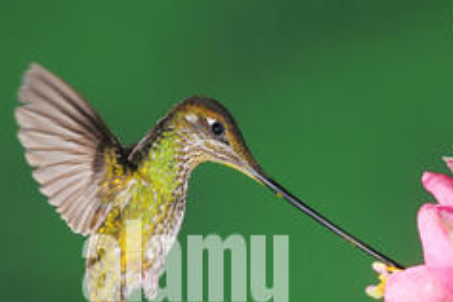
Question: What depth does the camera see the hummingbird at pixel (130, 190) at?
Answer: 25.4 inches

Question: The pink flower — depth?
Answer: 21.5 inches

